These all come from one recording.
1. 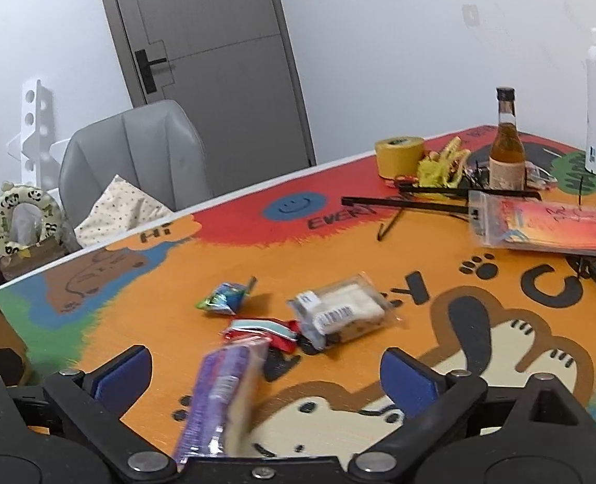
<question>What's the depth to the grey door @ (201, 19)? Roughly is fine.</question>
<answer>Estimated at 1.71 m.</answer>
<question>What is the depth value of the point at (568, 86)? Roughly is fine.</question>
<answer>Its depth is about 0.58 m.</answer>
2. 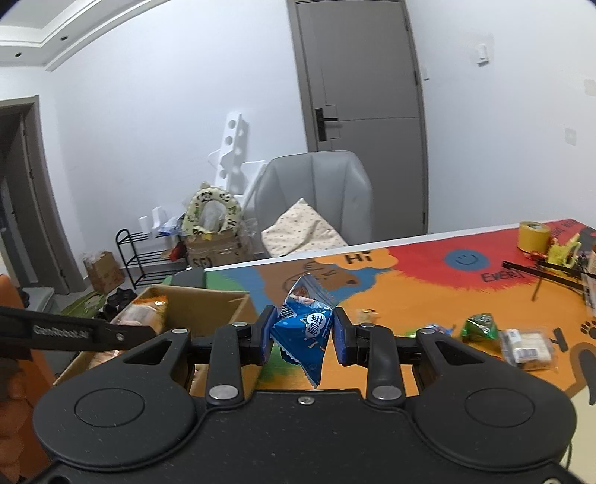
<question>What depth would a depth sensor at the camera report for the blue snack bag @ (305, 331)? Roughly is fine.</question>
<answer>Roughly 0.12 m from the viewpoint.</answer>
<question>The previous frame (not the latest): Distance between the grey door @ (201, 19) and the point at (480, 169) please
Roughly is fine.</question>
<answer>Somewhere around 1.75 m.</answer>
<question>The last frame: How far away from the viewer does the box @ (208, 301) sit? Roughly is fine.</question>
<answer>Depth: 0.31 m.</answer>
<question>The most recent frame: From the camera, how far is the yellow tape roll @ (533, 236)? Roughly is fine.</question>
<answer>Close to 0.44 m.</answer>
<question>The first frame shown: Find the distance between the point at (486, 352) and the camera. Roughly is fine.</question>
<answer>I'd say 0.27 m.</answer>
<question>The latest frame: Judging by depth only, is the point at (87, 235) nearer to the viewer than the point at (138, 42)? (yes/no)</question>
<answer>No</answer>
